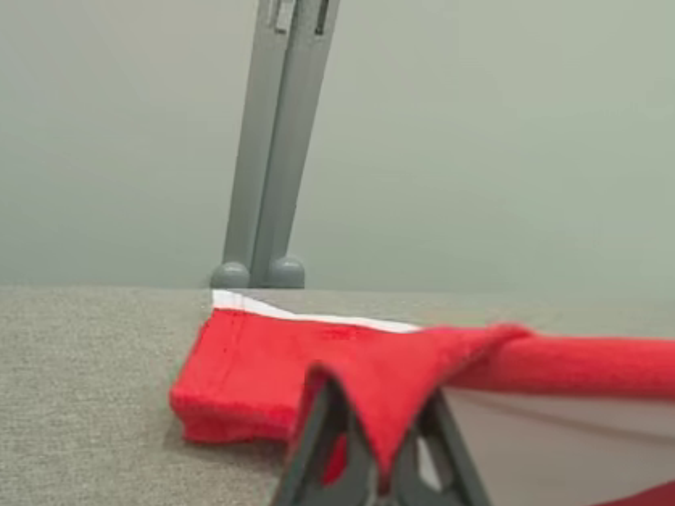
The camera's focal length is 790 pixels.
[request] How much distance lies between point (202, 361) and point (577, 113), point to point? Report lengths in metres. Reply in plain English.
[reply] Point (202, 361) and point (577, 113) sit about 0.619 m from each other.
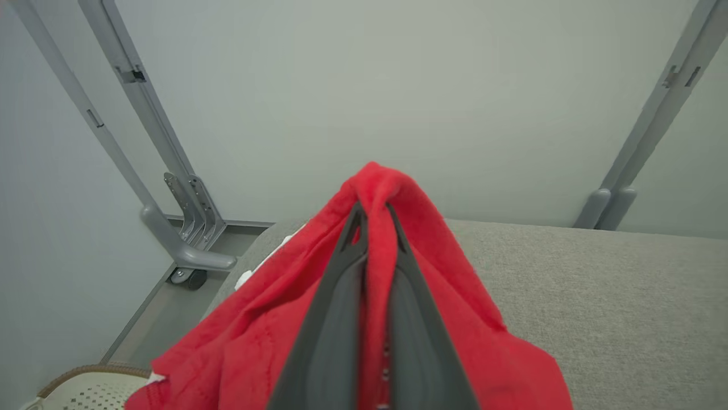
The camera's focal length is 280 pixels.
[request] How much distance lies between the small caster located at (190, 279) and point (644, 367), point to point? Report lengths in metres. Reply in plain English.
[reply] The small caster located at (190, 279) and point (644, 367) sit about 0.787 m from each other.
